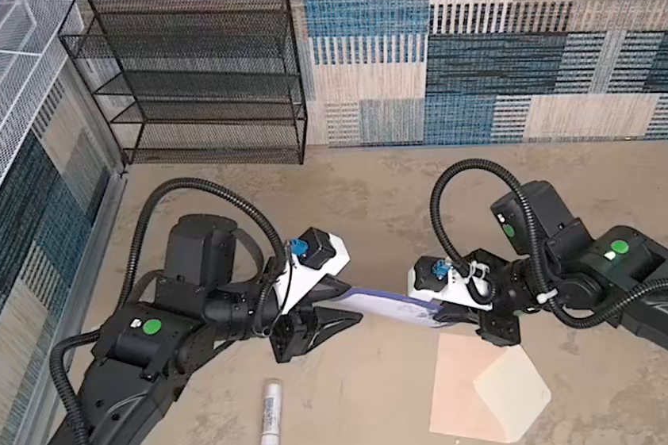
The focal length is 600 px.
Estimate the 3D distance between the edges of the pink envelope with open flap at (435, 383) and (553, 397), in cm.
17.7
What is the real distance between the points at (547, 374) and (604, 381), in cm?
8.5
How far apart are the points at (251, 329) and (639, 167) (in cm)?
88.9
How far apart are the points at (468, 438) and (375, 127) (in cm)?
62.8
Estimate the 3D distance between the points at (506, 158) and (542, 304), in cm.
68.3
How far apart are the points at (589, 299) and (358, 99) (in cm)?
74.2
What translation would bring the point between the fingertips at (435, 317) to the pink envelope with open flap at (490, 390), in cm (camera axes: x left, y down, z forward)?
-9.7, 14.1, 16.6
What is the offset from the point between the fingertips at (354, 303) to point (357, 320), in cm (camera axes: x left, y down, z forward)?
-0.5, 1.6, -1.7
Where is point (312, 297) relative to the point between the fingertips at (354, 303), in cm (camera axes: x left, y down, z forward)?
4.8, -0.7, 0.0
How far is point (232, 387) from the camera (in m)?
0.92
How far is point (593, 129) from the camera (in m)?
1.24
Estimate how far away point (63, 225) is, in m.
1.07
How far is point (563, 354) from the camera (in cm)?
94.6
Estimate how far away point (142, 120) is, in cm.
116.3
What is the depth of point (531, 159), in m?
1.21
